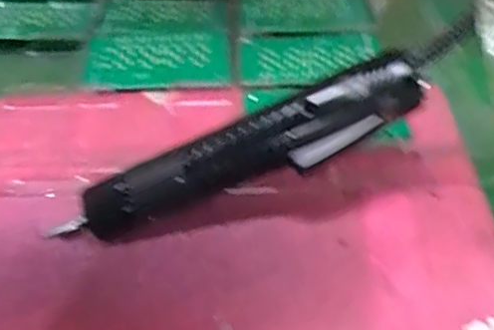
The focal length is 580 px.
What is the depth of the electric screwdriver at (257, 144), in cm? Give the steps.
Edges: (50, 235), (417, 71)
Physical size across the view ≈ 22.0 cm
Apparent size = √((417 - 50)² + (235 - 71)²) = 402 px
Distance from the camera = focal length × physical size / apparent size = 580 × 22.0 / 402 = 31.7 cm
